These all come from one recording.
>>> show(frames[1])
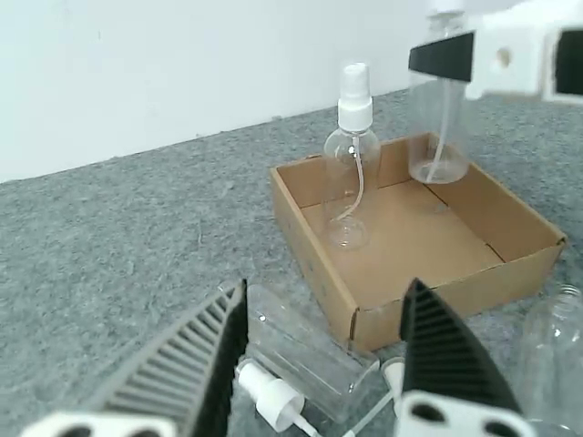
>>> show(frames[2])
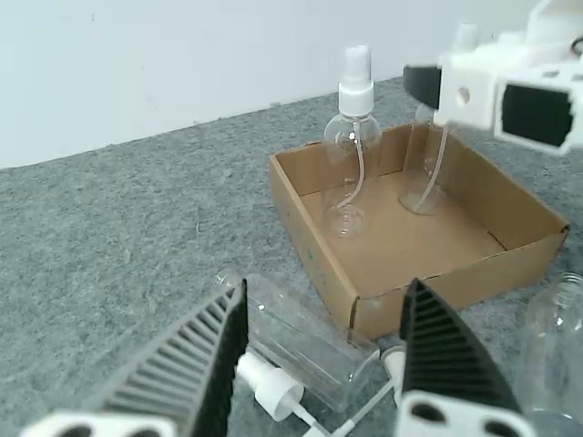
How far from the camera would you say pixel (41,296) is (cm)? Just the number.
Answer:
27.8
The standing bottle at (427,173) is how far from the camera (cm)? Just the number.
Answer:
33.0
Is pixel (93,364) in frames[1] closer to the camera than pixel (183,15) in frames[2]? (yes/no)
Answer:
Yes.
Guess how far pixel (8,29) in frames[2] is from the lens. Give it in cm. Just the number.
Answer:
34.7
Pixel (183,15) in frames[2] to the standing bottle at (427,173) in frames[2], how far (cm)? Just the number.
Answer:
26.9
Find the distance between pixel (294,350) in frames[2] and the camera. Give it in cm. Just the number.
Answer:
23.8
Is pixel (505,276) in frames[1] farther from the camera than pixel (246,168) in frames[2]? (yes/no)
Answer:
No.
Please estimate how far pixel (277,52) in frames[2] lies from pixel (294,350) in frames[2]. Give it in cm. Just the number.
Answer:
32.9
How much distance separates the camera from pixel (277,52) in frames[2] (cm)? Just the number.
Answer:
44.3
